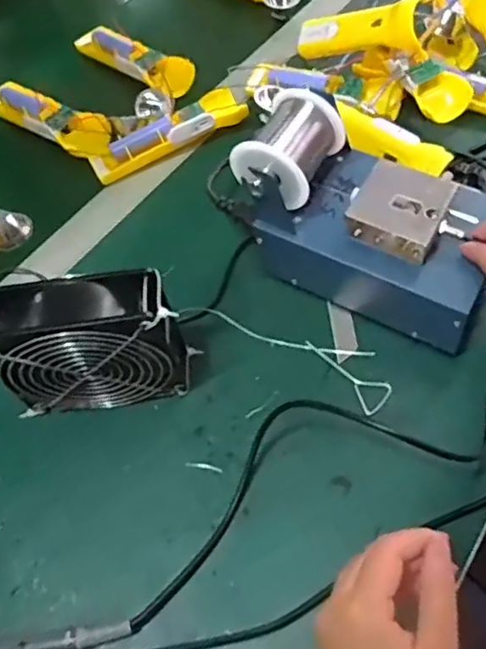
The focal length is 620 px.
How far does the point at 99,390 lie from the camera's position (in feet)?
1.53

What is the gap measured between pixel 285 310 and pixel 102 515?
8.00 inches

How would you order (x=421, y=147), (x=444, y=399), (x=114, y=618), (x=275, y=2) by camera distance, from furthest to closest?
(x=275, y=2)
(x=421, y=147)
(x=444, y=399)
(x=114, y=618)

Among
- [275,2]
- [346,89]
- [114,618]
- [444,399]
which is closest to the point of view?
[114,618]

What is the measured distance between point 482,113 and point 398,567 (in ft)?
1.46

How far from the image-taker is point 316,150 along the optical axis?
0.46 m

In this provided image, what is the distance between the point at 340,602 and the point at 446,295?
0.699 feet

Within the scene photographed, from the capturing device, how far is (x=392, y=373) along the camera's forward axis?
48.3cm

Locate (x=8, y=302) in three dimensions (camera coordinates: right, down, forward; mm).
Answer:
(-159, -18, 441)

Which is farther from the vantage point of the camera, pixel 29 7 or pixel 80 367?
pixel 29 7

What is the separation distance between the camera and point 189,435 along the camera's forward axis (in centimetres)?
48.8

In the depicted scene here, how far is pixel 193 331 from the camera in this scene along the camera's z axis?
1.697 feet

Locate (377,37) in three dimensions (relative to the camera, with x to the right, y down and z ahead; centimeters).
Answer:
(13.6, -29.0, 58.7)

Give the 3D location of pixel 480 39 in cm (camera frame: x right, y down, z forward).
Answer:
(25.5, -30.6, 61.4)

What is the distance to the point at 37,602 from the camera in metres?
0.44

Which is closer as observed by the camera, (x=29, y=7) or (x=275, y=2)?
(x=275, y=2)

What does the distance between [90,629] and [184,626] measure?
0.06 meters

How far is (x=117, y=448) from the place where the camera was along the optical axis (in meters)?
0.50

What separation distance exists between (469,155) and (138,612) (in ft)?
1.52

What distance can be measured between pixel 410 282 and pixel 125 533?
0.27 meters

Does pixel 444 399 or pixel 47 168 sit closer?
pixel 444 399

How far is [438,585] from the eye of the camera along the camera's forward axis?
0.34m

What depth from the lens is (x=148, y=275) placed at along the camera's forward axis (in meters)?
0.42
